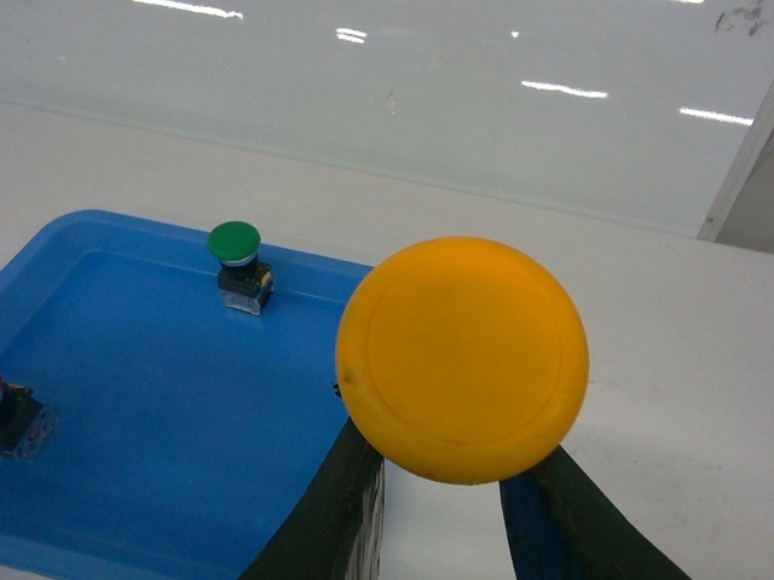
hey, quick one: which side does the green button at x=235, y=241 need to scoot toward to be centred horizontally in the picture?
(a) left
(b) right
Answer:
(b)
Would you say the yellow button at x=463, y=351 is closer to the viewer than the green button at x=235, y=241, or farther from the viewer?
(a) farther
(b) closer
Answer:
(b)
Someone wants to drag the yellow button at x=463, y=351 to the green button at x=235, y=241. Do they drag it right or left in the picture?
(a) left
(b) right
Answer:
(a)
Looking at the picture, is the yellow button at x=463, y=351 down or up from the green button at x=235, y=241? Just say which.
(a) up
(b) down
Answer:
(b)
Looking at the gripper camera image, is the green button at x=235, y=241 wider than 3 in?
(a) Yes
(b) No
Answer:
(b)
